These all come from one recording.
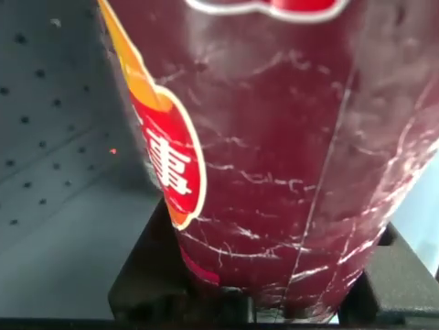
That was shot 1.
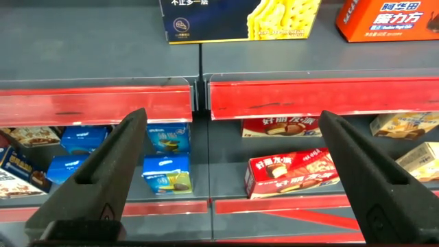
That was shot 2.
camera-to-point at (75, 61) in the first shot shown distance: 22 cm
